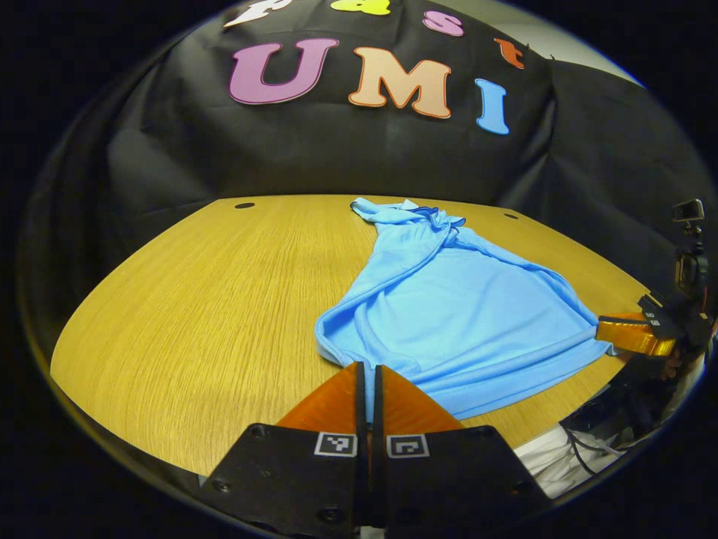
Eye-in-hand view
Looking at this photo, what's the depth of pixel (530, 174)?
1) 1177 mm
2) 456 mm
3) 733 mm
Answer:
3
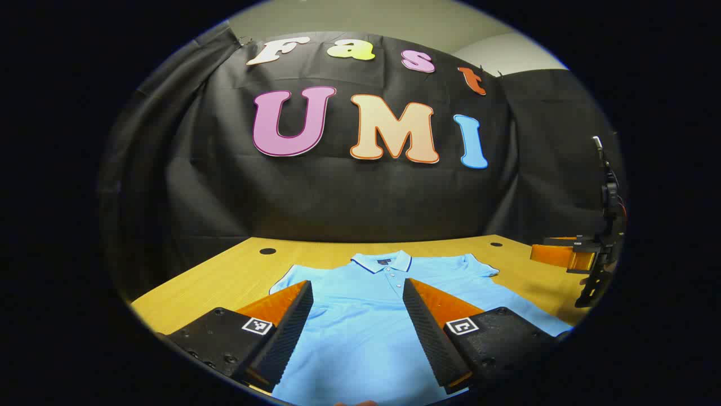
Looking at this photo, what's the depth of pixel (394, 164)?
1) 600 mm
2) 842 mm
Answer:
1
